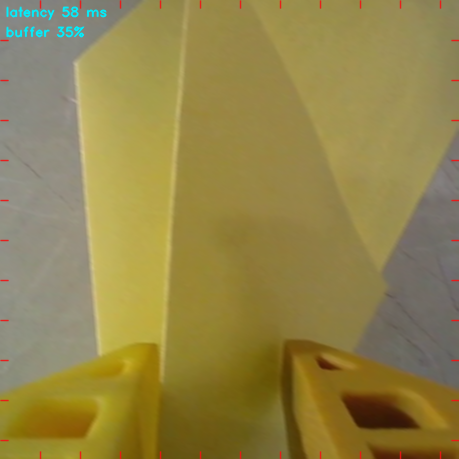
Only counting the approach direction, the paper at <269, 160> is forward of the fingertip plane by 1.7 centimetres.
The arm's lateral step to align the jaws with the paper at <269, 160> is 0.9 centimetres right.
